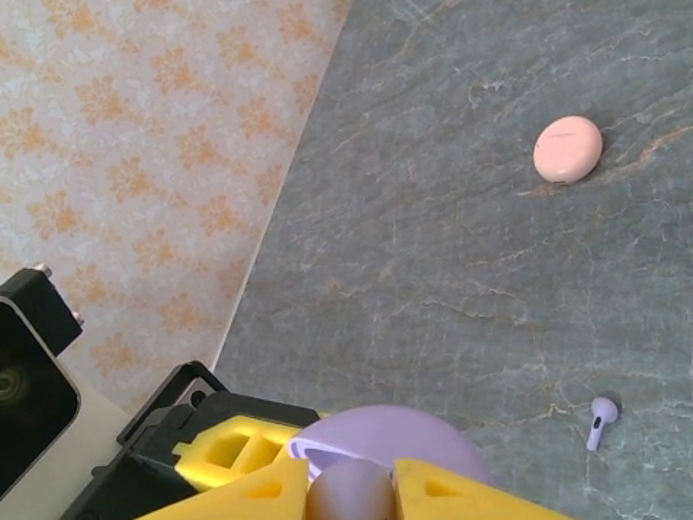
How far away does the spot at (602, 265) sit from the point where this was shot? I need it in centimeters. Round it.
38 centimeters.
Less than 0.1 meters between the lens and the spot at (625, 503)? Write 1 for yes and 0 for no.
0
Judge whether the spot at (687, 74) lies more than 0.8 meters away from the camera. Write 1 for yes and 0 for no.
0
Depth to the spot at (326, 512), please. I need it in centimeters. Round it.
8 centimeters.
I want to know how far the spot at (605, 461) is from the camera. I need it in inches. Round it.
13 inches.
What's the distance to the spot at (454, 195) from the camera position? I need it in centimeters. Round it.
50 centimeters.
